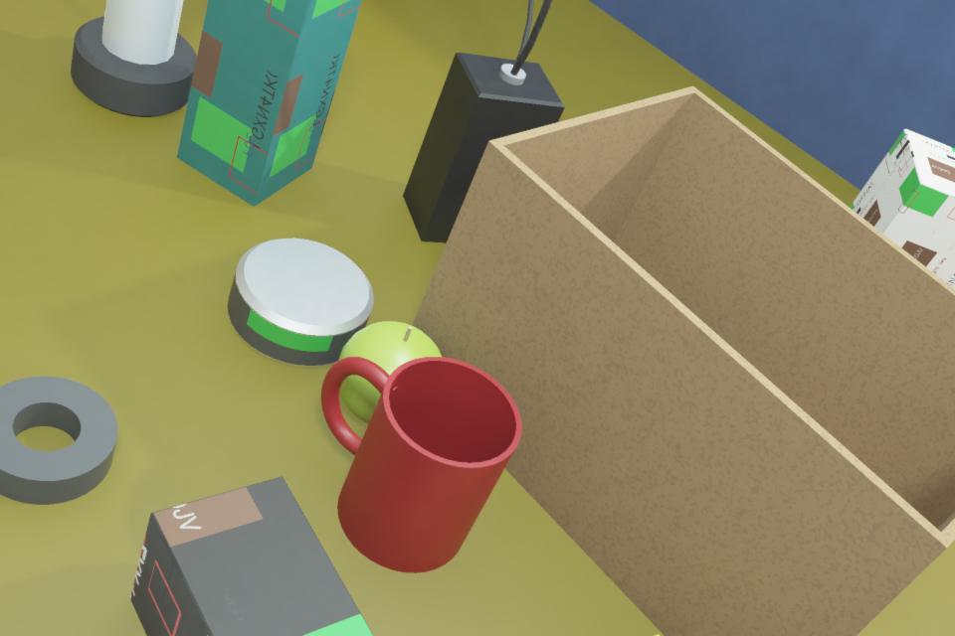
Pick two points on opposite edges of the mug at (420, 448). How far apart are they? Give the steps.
Physical span ≈ 11.3 cm
Endpoints: (419, 572), (422, 358)
Span in the image = √((422 - 419)² + (572 - 358)²) = 214 px
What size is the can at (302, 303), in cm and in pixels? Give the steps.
Physical span ≈ 8.2 cm
Endpoints: (233, 280), (365, 324)
Span in the image = √((365 - 233)² + (324 - 280)²) = 139 px
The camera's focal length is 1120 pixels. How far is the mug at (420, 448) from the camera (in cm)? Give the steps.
Distance = focal length · physical span / span in the image = 1120 · 11.3 / 214 = 59.1 cm
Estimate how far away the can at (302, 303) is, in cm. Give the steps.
Distance = focal length · physical span / span in the image = 1120 · 8.2 / 139 = 66.1 cm
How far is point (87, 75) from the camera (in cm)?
77.3
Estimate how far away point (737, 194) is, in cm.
72.8
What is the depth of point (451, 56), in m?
1.013
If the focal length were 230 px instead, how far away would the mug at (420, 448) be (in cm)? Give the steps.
Distance = focal length · physical span / span in the image = 230 · 11.3 / 214 = 12.1 cm
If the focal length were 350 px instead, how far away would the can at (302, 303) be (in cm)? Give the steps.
Distance = focal length · physical span / span in the image = 350 · 8.2 / 139 = 20.6 cm
